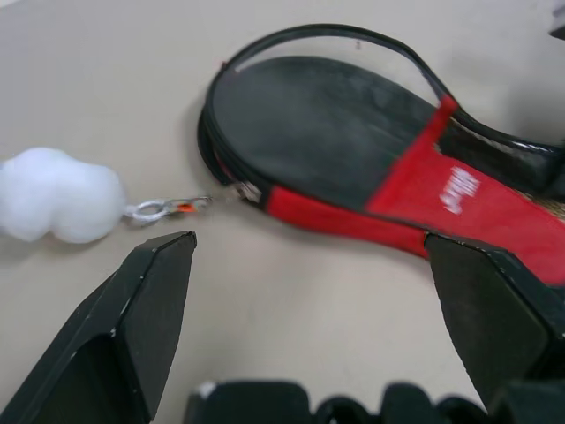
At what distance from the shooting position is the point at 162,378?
7.4 cm

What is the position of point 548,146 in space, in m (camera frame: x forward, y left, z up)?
(0.224, -0.174, 0.044)

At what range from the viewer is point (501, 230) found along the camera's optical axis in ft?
0.614

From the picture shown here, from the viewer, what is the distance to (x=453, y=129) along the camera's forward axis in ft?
0.798

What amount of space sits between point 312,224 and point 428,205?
6.5 centimetres

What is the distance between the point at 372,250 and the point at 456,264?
4.55 inches

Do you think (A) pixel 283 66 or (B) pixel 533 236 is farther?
(A) pixel 283 66

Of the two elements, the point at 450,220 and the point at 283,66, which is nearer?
the point at 450,220

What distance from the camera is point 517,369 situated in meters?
0.065

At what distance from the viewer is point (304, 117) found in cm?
23.0

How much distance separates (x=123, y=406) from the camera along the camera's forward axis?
0.207 feet

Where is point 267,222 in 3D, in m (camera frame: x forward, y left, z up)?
(0.202, 0.009, -0.005)

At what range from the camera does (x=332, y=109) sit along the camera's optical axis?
23.3 cm

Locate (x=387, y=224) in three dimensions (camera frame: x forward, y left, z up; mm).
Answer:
(189, -57, -6)

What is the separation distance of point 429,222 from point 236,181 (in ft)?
0.359

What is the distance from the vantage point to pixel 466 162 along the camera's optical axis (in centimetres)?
23.6

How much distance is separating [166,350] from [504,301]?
0.071 metres

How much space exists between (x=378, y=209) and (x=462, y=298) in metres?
0.114

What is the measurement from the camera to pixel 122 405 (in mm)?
63

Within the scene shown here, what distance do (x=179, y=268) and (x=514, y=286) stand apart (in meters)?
0.075
